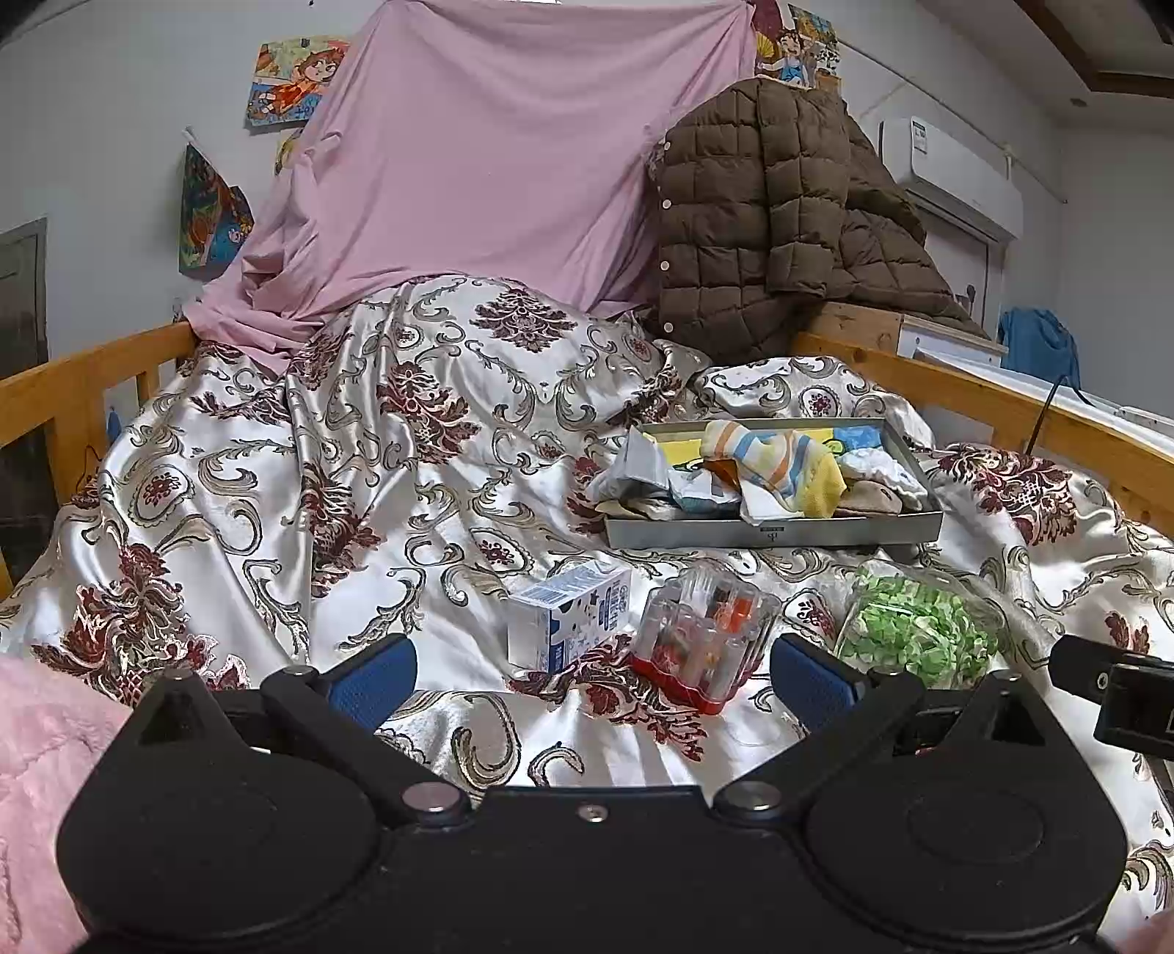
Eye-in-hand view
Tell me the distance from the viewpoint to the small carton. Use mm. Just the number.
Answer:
377
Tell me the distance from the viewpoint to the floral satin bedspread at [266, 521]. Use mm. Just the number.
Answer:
382
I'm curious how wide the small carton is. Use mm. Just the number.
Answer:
59
